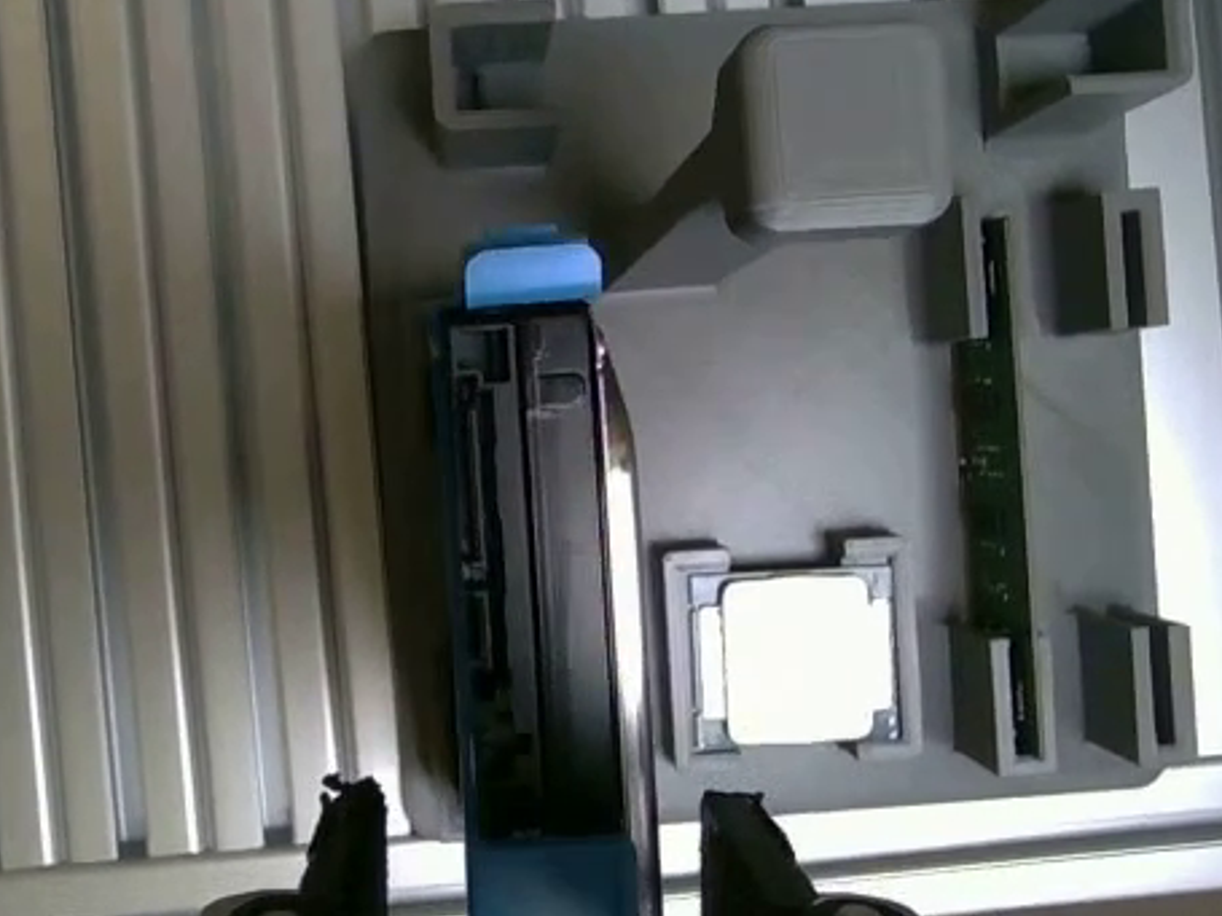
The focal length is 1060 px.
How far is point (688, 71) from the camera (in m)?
0.28
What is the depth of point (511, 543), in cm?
13.2
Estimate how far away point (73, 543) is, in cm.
28.5
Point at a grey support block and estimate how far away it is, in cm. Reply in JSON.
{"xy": [492, 122], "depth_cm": 24.4}
